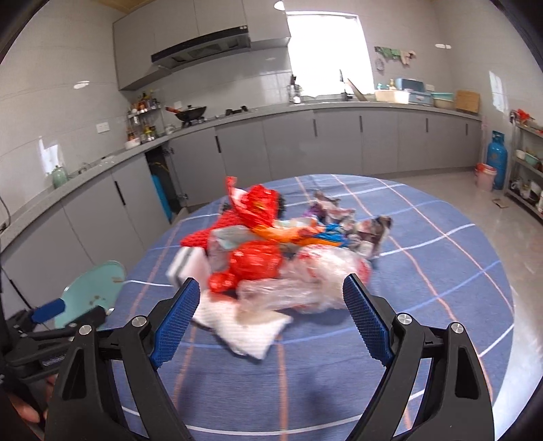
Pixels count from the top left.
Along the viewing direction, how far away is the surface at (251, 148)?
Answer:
about 5.5 ft
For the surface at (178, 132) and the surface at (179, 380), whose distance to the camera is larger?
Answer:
the surface at (178, 132)
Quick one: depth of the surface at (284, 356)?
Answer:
about 0.5 ft
